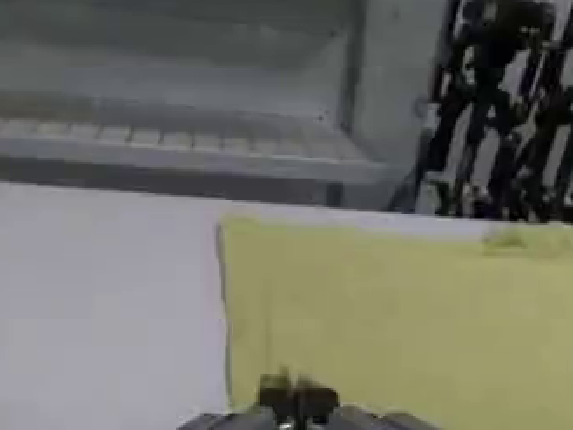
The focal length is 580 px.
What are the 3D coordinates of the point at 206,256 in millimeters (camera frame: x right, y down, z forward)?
(-65, 34, 460)

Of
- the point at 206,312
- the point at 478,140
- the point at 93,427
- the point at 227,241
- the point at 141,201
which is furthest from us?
the point at 478,140

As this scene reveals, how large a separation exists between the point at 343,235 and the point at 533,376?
0.760 ft

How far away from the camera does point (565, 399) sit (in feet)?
1.09

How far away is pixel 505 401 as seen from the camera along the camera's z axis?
321mm

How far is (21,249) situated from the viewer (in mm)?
426

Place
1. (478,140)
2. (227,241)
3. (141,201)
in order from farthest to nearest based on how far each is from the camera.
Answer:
(478,140), (141,201), (227,241)

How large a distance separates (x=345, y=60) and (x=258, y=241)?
97.3 centimetres

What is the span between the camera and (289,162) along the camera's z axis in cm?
105.5

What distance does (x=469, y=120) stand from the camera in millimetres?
1236

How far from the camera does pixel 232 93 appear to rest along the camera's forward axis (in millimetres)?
1365

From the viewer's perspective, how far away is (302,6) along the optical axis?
52.33 inches

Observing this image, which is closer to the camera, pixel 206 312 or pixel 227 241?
pixel 206 312

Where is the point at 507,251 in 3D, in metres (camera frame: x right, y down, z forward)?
(0.212, 0.036, 0.560)

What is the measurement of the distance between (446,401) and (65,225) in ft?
1.10

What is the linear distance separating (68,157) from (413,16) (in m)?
0.65

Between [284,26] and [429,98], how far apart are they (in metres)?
0.50

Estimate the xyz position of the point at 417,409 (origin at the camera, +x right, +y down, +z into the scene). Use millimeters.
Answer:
(69, 103, 300)

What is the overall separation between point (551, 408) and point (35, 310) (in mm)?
310

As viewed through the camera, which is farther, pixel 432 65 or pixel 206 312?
pixel 432 65

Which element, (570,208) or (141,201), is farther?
(570,208)

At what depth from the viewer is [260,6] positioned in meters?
1.31

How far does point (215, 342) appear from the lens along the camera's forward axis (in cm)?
34.5
